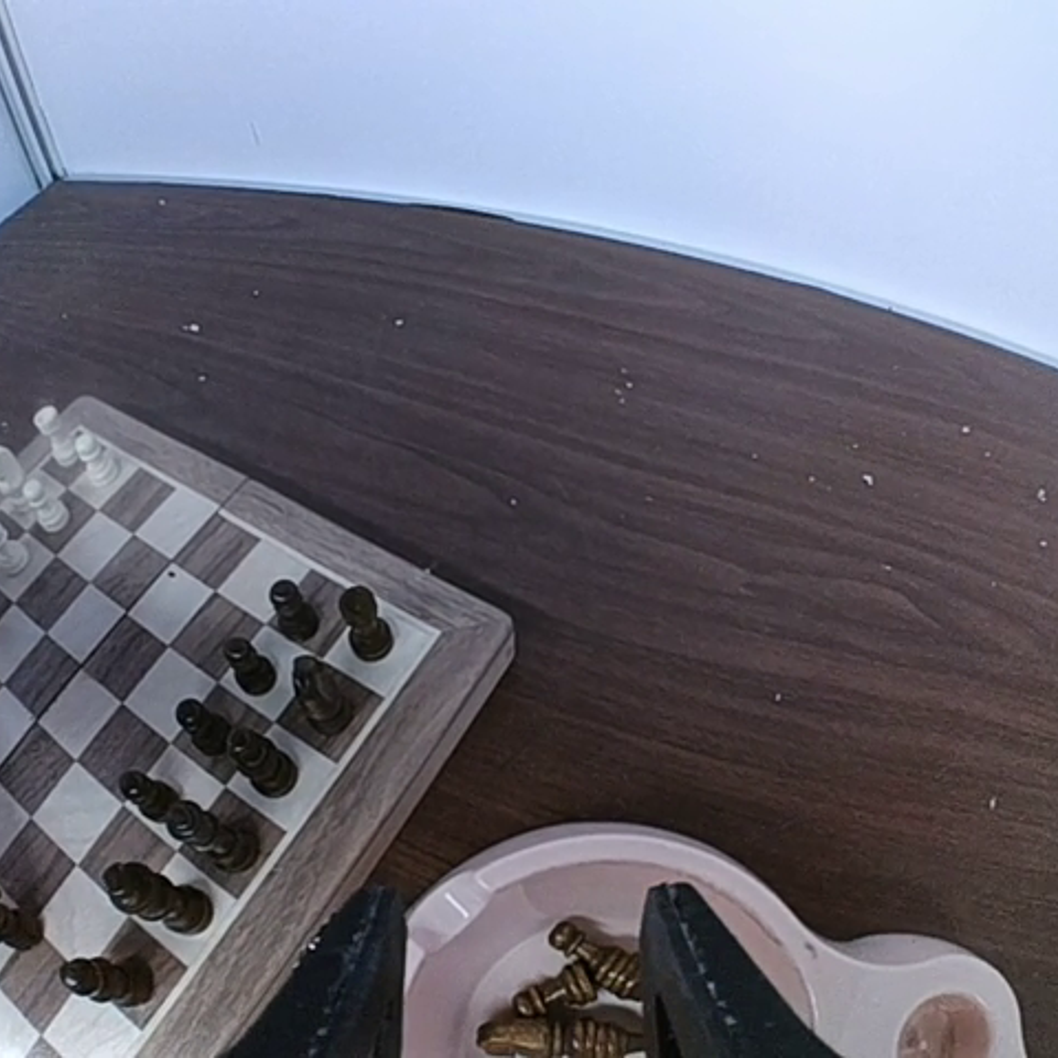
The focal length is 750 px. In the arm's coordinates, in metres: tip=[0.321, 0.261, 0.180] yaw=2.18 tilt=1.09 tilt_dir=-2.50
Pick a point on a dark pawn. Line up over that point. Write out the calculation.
Dark pawn: pixel (371, 638)
Spot straight below the gripper: (546, 983)
Gap right in the picture ~ -0.060 m
Gap up in the picture ~ 0.120 m
Picture right, in the arm's axes = (cos(yaw), sin(yaw)) = (cos(2.18), sin(2.18)) = (-0.572, 0.820)
Picture up, in the arm's axes = (-sin(yaw), cos(yaw)) = (-0.820, -0.572)
Move = gap right * picture right + gap up * picture up = -0.060 * (-0.572, 0.820) + 0.120 * (-0.820, -0.572) = (-0.064, -0.118) m
Target = tip + move = (0.321, 0.261) + (-0.064, -0.118) = (0.257, 0.143) m
Distance to move = sqrt((-0.064)**2 + (-0.118)**2) = 0.134 m
Already lined up (within 0.02 m)? 0.134 >= 0.02, so no
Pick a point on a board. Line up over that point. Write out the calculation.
Board: pixel (56, 699)
Spot straight below the gripper: (546, 983)
Gap right in the picture ~ -0.197 m
Gap up in the picture ~ 0.093 m
Picture right, in the arm's axes = (cos(yaw), sin(yaw)) = (cos(2.18), sin(2.18)) = (-0.572, 0.820)
Picture up, in the arm's axes = (-sin(yaw), cos(yaw)) = (-0.820, -0.572)
Move = gap right * picture right + gap up * picture up = -0.197 * (-0.572, 0.820) + 0.093 * (-0.820, -0.572) = (0.036, -0.215) m
Target = tip + move = (0.321, 0.261) + (0.036, -0.215) = (0.357, 0.046) m
Distance to move = sqrt(0.036**2 + (-0.215)**2) = 0.218 m
Already lined up (within 0.02 m)? 0.218 >= 0.02, so no
